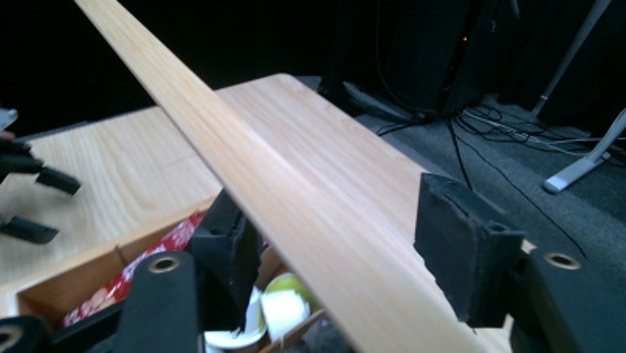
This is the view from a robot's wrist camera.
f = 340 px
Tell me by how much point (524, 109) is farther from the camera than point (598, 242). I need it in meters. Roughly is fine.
approximately 0.8 metres
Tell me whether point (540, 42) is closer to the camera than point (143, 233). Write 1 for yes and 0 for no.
0
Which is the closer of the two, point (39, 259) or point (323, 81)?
point (39, 259)
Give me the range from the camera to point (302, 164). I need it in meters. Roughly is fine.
approximately 0.5 metres
